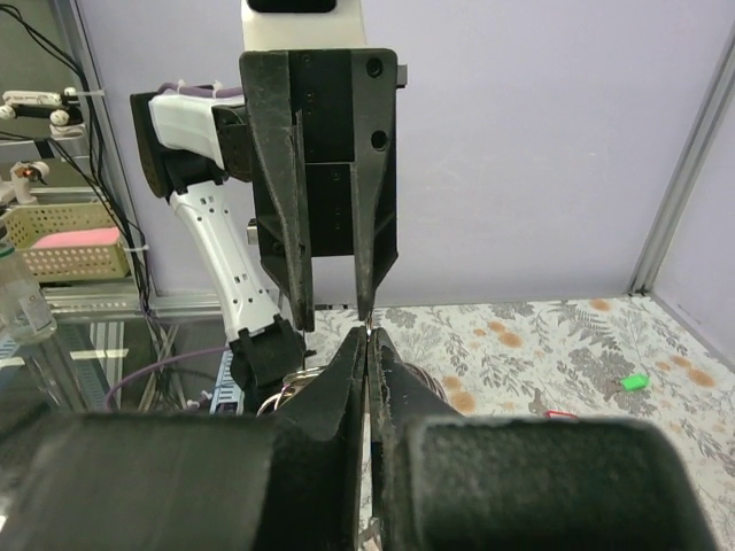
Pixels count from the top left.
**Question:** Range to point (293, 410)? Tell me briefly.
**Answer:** Measured from the camera, point (293, 410) is 81 millimeters away.

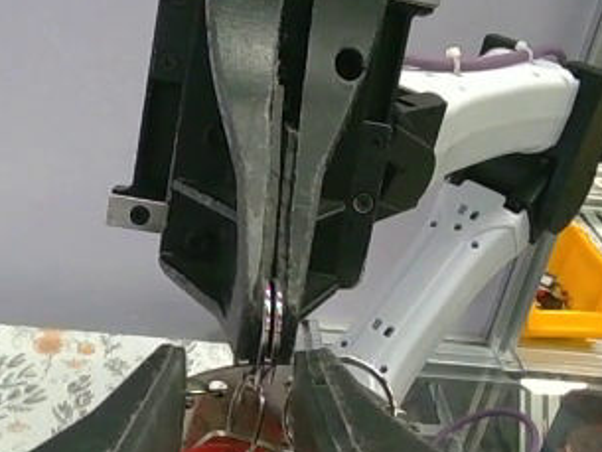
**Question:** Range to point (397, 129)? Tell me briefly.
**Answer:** Measured from the camera, point (397, 129) is 332 millimeters away.

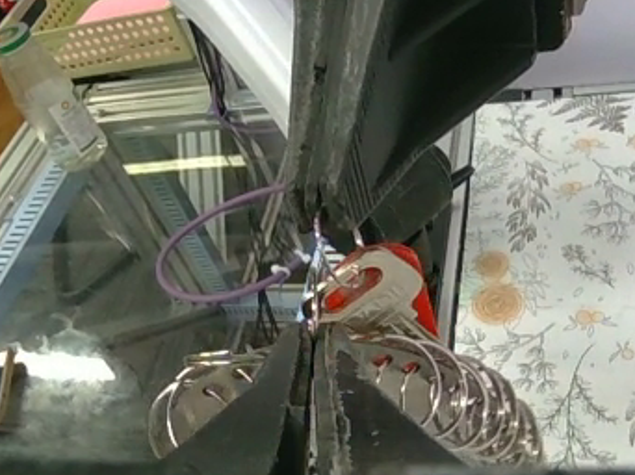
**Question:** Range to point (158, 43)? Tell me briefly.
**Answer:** Measured from the camera, point (158, 43) is 932 millimeters away.

